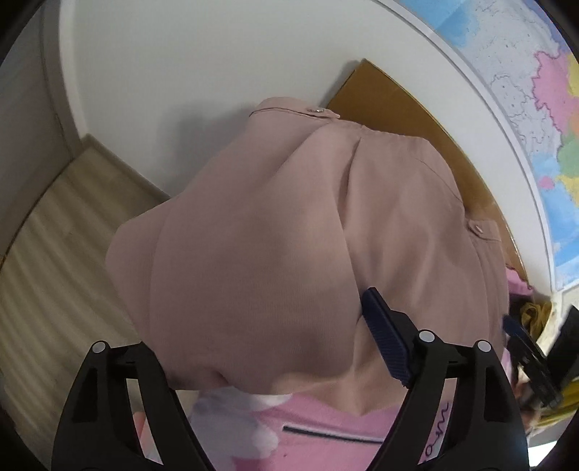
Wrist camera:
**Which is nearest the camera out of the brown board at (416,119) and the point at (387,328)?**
the point at (387,328)

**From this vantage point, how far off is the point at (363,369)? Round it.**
10 centimetres

